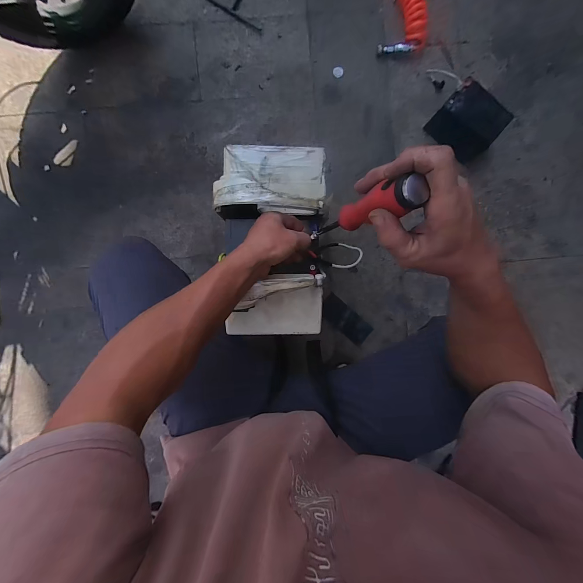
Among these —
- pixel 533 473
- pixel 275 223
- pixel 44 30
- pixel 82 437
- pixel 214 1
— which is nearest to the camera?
pixel 82 437

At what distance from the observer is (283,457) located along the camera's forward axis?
10.76 inches

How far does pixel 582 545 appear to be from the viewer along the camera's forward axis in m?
0.19

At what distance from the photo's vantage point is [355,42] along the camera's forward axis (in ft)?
2.38

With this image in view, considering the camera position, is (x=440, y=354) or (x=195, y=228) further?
(x=195, y=228)

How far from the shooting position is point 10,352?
71.8 cm

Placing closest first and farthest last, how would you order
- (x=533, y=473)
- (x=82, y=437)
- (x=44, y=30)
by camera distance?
(x=82, y=437) → (x=533, y=473) → (x=44, y=30)

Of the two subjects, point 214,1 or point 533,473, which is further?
point 214,1

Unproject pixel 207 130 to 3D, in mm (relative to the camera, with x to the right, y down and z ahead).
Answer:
(-218, -416, 726)

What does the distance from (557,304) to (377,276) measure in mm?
523

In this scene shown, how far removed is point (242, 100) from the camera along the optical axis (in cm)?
72.7

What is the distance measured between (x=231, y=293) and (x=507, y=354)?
299 millimetres

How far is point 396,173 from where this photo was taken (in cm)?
21.4

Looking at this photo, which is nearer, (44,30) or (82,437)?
(82,437)

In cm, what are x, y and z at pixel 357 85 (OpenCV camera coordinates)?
(17.2, -53.9, 73.2)

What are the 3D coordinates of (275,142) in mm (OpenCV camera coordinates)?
(-43, -391, 738)

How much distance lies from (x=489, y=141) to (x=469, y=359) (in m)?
0.59

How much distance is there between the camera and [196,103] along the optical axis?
725mm

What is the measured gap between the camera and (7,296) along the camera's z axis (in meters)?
0.72

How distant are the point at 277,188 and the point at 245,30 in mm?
604

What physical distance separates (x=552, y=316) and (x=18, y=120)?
60.27 inches

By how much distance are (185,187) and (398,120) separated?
59.5 cm

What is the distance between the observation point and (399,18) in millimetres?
721
